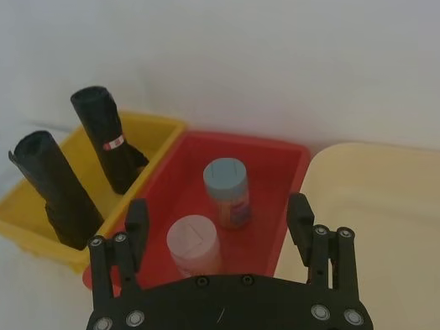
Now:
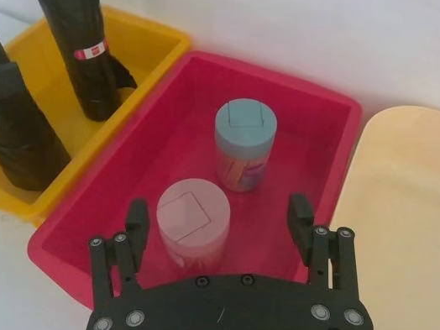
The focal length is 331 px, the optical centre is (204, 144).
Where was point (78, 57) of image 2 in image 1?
[106, 148]
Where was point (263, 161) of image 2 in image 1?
[242, 201]
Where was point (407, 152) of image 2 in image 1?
[356, 178]
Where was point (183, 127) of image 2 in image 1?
[187, 188]
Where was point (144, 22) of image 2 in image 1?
[149, 117]
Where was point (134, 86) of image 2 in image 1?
[147, 163]
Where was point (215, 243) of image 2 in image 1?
[207, 254]
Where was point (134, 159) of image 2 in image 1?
[151, 214]
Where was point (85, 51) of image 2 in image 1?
[110, 143]
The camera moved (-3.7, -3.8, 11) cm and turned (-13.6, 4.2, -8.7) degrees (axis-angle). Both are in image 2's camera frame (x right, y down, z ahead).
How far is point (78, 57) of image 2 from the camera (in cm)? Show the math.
Match in image 1: (106, 148)
Lens distortion: small
With the camera's turn undone = (106, 148) rotated by (13.6, -4.2, 8.7) degrees = (82, 50)
Shift in y = 50 − 57 = -7 px, too small to triangulate
Depth by eye ≈ 30.4 cm
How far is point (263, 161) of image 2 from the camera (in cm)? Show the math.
Match in image 1: (242, 201)
Lens distortion: small
With the camera's turn undone = (242, 201) rotated by (13.6, -4.2, 8.7) degrees = (214, 125)
Shift in x = 214 − 263 = -49 px
Pixels from centre = 214 − 204 = 10 px
Depth = (focal length × move right − pixels from centre × move ahead) / shift = (331 × (-3.7) − 10 × 11) / (-49) = (-1224.7 − 110) / (-49) = -1334.7 / (-49) = 27.2 cm
